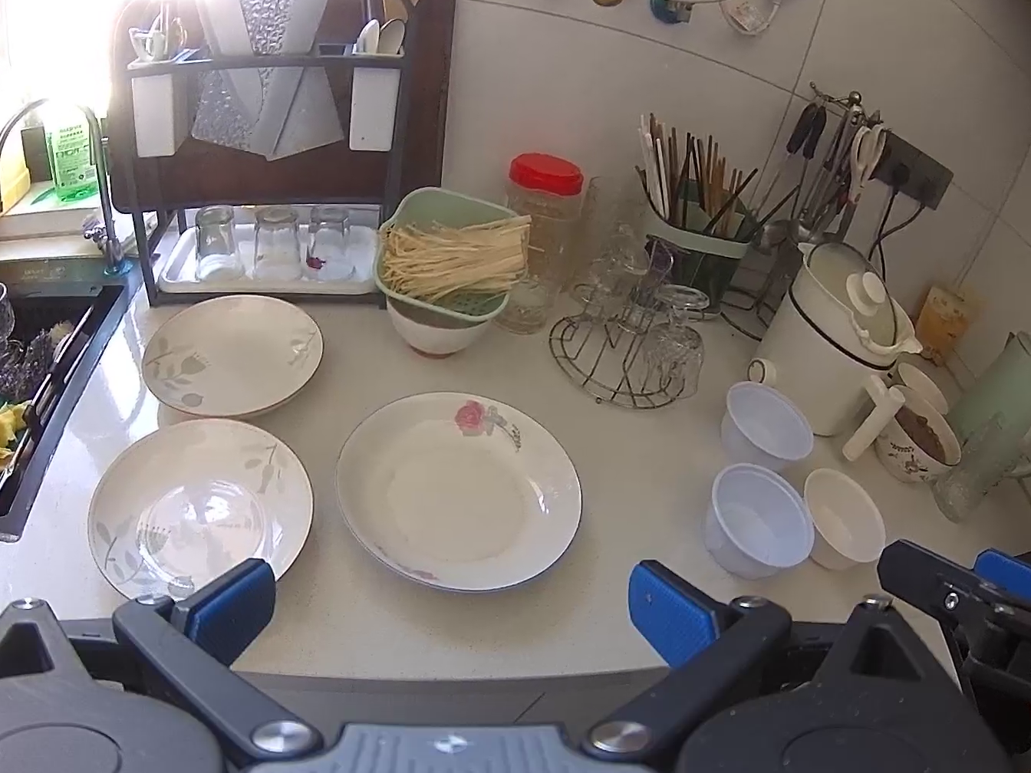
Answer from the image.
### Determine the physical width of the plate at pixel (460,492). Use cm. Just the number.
19.9

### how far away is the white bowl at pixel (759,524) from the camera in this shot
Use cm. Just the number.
51.6

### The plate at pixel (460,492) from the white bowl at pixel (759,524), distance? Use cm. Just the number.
30.5

